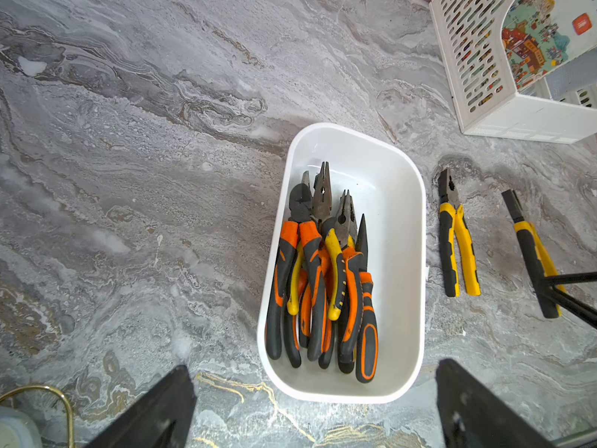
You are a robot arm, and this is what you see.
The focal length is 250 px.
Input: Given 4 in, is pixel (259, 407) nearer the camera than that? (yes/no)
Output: No.
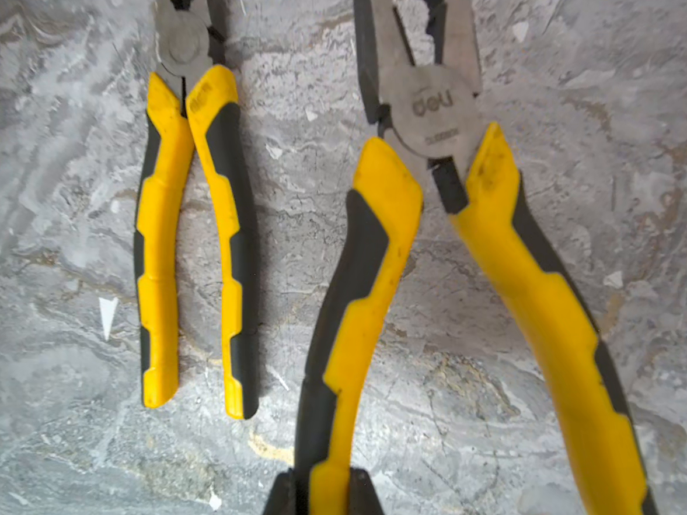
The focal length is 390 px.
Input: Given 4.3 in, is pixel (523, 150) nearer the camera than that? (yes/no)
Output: No.
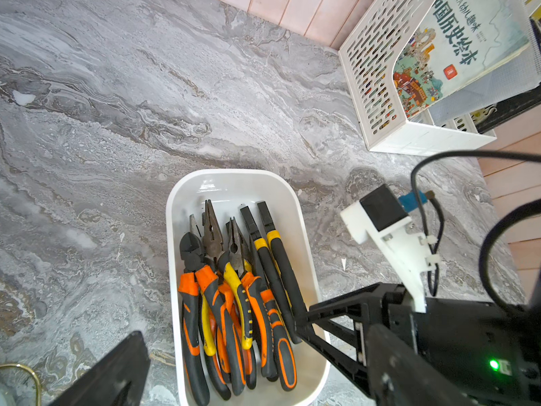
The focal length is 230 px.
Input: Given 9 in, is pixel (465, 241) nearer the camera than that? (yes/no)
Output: No.
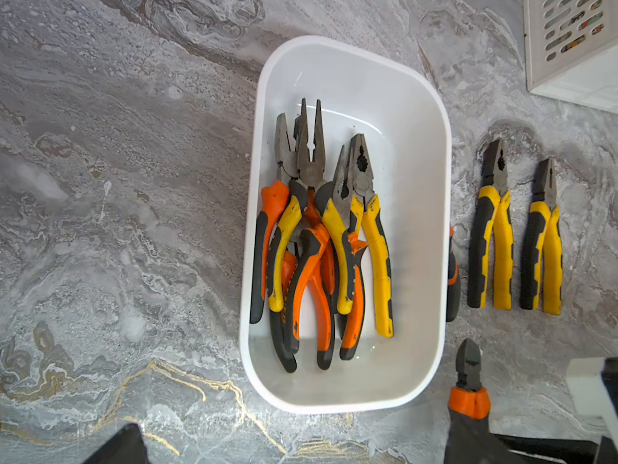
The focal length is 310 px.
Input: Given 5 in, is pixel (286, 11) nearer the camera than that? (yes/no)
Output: No.
